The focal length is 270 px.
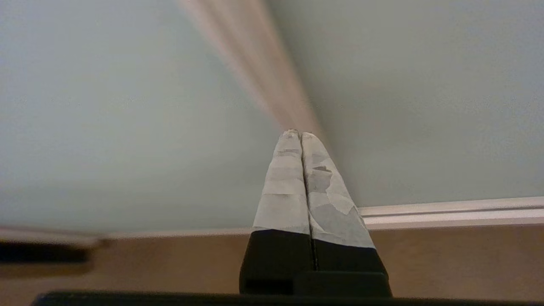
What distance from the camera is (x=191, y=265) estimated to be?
2.849 ft

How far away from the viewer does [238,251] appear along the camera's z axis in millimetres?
841

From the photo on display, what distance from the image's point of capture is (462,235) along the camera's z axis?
2.270ft

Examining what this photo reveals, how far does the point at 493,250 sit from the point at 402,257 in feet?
0.698

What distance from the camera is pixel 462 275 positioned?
2.179 feet

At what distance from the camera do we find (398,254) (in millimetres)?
717

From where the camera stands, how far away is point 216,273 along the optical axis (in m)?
0.836

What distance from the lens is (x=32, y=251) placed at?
886mm

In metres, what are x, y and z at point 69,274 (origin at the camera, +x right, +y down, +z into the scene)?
(-0.724, 0.434, 0.971)

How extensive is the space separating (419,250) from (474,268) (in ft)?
0.406

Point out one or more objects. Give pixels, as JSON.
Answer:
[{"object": "closed wardrobe door", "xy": [106, 127]}]

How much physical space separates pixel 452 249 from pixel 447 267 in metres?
0.046

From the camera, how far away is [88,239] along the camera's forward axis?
3.016 feet

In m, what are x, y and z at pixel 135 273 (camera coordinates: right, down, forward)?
(-0.460, 0.401, 0.913)

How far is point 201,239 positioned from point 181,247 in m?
0.075
